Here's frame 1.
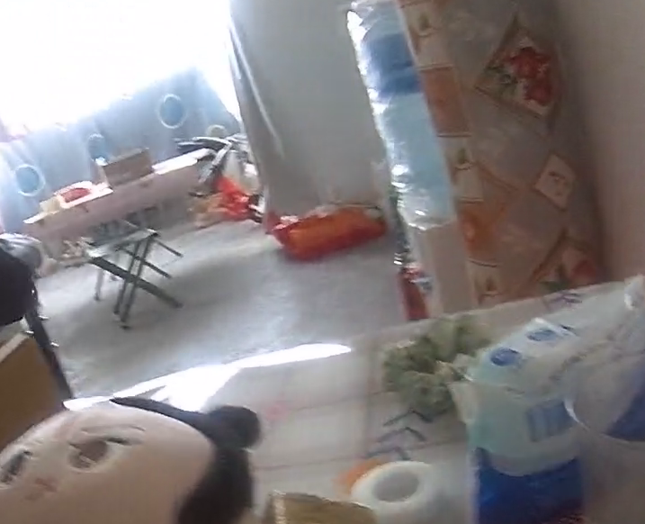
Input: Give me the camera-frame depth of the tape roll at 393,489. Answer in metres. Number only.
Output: 0.34
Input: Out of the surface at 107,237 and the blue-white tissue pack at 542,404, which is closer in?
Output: blue-white tissue pack at 542,404
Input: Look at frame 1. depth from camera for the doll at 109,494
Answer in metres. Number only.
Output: 0.25
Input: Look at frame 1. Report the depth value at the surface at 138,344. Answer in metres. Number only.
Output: 2.10
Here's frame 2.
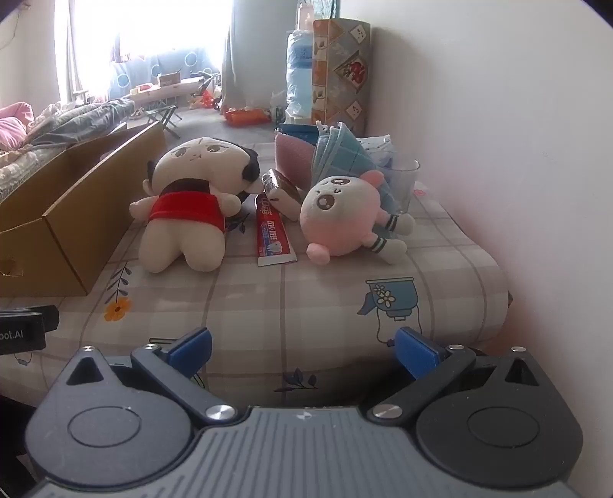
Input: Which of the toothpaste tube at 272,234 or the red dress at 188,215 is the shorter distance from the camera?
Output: red dress
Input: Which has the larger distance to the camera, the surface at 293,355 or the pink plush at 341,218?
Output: pink plush at 341,218
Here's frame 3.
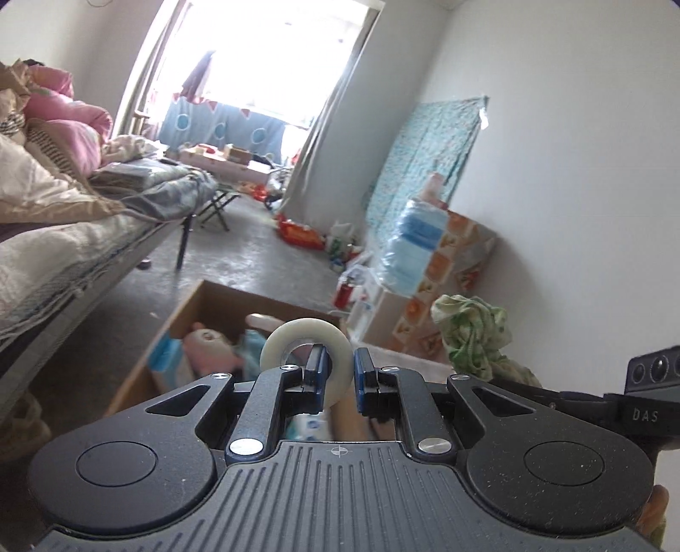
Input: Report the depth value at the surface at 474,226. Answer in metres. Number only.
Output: 0.97
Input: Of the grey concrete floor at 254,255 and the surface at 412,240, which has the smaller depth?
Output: surface at 412,240
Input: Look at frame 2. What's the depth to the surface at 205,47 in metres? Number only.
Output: 2.78
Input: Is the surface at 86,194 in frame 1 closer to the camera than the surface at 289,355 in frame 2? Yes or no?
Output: no
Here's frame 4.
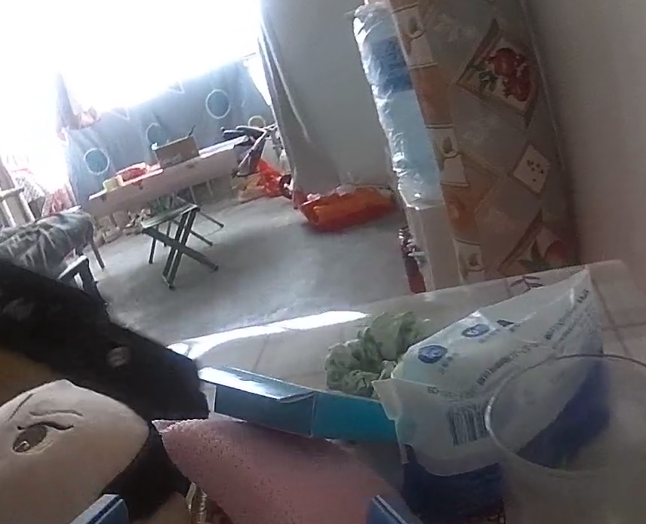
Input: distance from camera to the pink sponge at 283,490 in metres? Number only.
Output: 0.20
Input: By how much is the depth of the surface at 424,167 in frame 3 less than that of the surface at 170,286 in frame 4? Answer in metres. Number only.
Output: 0.46
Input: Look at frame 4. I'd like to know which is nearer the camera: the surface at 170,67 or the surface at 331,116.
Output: surface at 331,116
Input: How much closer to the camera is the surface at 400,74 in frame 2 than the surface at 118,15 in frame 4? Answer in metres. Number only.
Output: 2.66
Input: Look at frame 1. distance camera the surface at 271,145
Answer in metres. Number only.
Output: 2.65
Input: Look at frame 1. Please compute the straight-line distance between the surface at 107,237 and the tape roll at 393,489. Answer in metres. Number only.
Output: 2.54
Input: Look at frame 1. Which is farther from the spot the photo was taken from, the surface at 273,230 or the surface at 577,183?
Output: surface at 273,230
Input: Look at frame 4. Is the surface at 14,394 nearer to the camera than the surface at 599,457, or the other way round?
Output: surface at 599,457
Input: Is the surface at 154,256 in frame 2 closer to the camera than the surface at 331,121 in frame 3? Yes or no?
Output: yes
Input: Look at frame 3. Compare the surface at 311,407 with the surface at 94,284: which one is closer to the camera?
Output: surface at 311,407
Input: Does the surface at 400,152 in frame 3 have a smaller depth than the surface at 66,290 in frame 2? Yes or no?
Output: no
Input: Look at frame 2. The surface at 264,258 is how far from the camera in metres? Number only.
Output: 0.30
